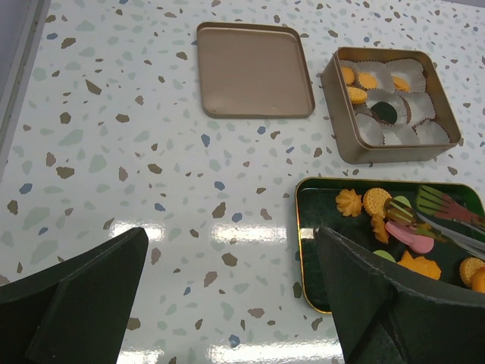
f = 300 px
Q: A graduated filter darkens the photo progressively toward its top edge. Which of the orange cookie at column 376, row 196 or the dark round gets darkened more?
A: The dark round
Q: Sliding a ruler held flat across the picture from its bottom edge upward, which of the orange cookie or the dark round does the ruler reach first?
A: The orange cookie
